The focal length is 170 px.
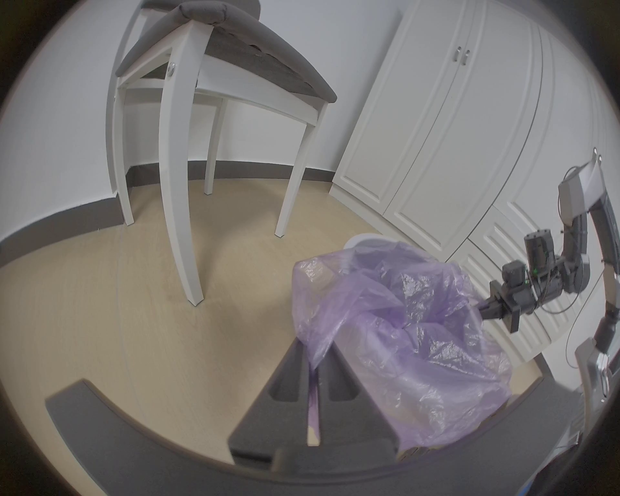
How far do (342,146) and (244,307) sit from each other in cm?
128.3

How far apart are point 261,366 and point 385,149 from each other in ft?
3.25

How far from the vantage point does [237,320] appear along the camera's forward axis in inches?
12.16

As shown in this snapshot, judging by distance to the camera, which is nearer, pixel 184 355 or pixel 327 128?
pixel 184 355

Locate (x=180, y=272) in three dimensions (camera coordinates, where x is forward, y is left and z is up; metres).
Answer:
(0.237, 0.217, -0.040)

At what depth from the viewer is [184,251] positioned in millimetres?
208

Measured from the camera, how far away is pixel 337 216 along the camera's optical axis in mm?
856

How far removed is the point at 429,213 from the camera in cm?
67.8

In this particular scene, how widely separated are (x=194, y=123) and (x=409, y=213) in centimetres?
105.6

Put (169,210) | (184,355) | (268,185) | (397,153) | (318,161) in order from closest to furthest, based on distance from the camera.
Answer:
(169,210) → (184,355) → (397,153) → (268,185) → (318,161)

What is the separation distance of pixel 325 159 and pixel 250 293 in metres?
1.12

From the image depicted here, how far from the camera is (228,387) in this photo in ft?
0.69

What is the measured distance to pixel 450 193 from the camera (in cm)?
58.7

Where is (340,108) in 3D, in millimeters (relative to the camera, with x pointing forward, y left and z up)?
(893, -200, 919)

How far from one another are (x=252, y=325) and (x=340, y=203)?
2.926ft

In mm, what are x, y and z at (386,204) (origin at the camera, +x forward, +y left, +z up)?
(825, -401, 232)

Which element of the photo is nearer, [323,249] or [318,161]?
[323,249]

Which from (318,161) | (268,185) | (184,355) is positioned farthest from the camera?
(318,161)

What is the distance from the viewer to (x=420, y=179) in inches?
26.24

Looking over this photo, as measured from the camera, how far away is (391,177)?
30.13 inches

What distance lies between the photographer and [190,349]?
230mm

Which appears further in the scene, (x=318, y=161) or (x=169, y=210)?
(x=318, y=161)

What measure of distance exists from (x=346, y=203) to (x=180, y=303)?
96.6 centimetres
